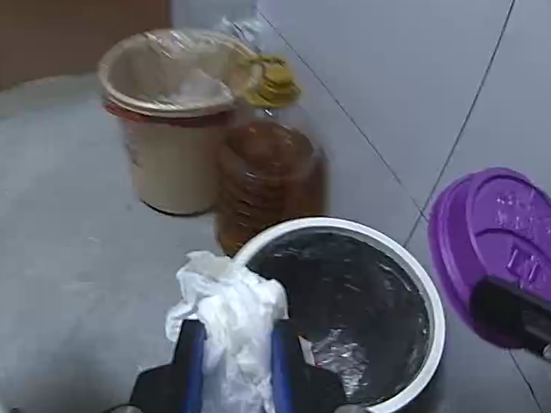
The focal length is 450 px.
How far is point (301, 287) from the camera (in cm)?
57.2
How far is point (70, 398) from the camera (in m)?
0.610
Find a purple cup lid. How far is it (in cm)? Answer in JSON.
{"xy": [493, 226], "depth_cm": 15.2}
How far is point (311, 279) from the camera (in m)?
0.568
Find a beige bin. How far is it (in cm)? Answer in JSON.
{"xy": [170, 85], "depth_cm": 81.2}
